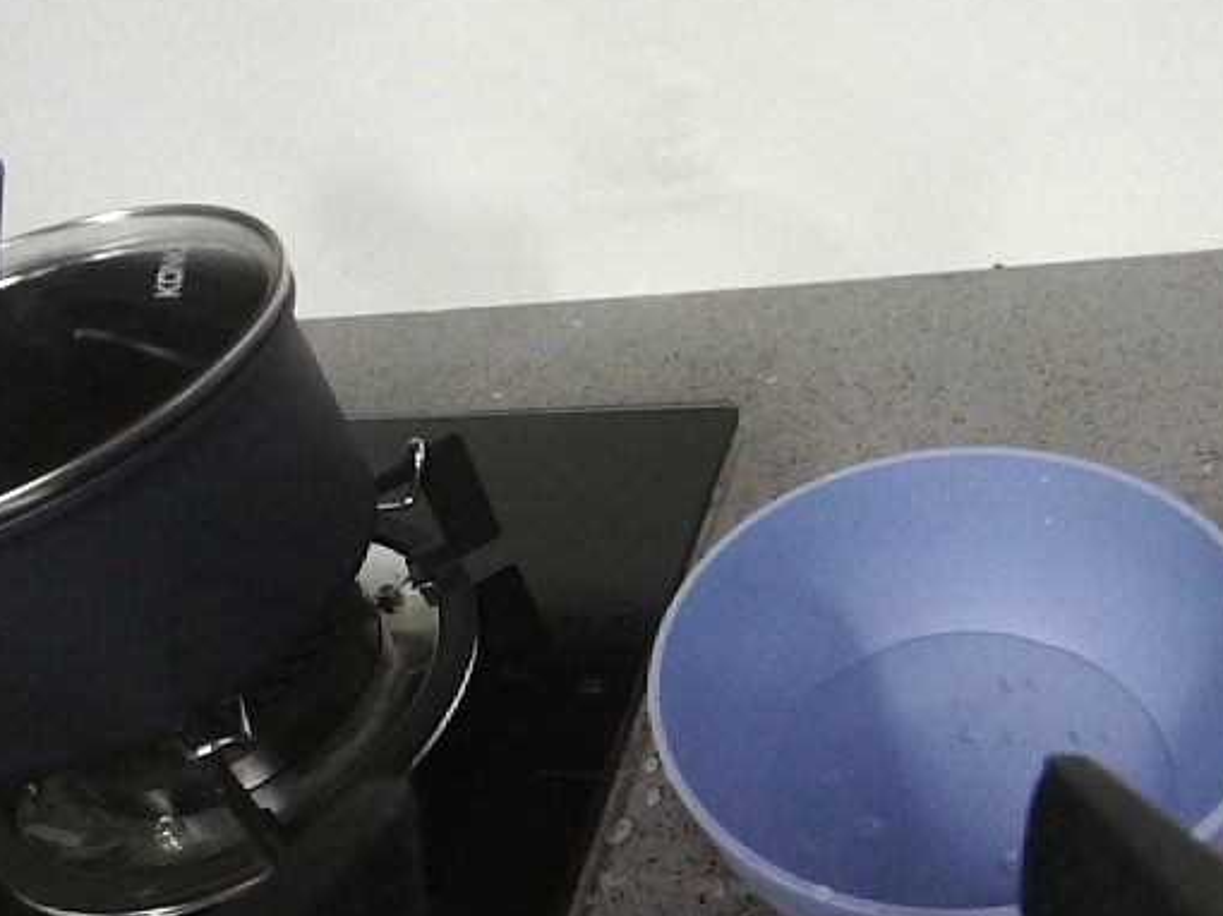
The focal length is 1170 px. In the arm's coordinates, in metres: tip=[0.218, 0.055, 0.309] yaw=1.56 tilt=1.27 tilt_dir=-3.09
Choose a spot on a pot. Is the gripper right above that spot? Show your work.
Pot: pixel (121, 535)
Where the gripper would land: below the image
Gap right in the image ≈ -0.157 m
Gap up in the image ≈ 0.153 m
Image right, in the arm's axes = (cos(yaw), sin(yaw)) = (cos(1.56), sin(1.56)) = (0.011, 1.000)
Image up, in the arm's axes = (-sin(yaw), cos(yaw)) = (-1.000, 0.011)
Move = gap right · image right + gap up · image up = -0.157 · (0.011, 1.000) + 0.153 · (-1.000, 0.011) = (-0.155, -0.155) m
Goal = tip + move = (0.218, 0.055) + (-0.155, -0.155) = (0.063, -0.100) m
Length of the move = √((-0.155)² + (-0.155)²) = 0.219 m
Lined up (within 0.02 m)? 0.219 ≥ 0.02, so no
